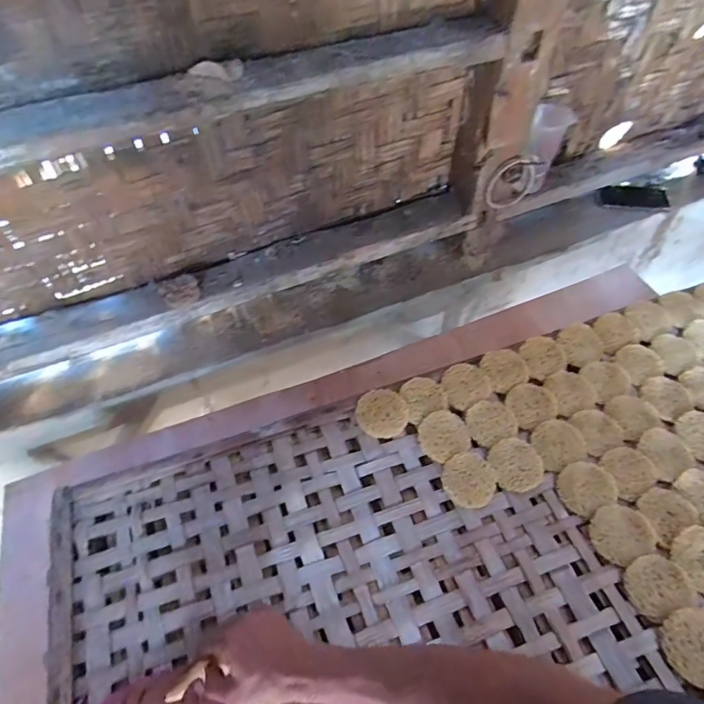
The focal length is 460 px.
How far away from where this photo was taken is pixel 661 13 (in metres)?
0.745

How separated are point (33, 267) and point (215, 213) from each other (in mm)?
264

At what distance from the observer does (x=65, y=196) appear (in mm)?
601

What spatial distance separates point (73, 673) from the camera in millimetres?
527

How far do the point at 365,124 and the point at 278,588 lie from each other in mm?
680

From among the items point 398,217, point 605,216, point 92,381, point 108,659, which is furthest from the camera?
point 605,216

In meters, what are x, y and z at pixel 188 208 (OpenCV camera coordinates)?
(-0.244, -0.214, 0.688)

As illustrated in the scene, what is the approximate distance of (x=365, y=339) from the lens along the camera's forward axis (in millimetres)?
906

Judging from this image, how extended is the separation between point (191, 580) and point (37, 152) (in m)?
0.532

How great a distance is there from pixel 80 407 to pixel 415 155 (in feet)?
2.268

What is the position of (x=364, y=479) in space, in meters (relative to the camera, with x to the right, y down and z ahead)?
(0.018, 0.186, 0.673)

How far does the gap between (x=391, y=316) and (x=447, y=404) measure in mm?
237

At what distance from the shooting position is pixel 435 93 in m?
0.699

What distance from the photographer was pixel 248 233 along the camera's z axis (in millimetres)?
768

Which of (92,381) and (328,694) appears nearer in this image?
(328,694)

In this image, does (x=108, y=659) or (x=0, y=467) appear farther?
(x=0, y=467)

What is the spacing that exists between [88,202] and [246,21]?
0.306 meters

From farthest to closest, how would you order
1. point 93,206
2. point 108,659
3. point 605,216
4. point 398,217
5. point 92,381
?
point 605,216
point 398,217
point 92,381
point 93,206
point 108,659

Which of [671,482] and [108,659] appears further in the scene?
[671,482]

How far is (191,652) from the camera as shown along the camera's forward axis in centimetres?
54.9

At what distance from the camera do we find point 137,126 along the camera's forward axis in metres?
0.502

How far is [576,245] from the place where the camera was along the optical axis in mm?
957

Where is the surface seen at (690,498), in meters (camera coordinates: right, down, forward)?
(0.455, 0.197, 0.621)
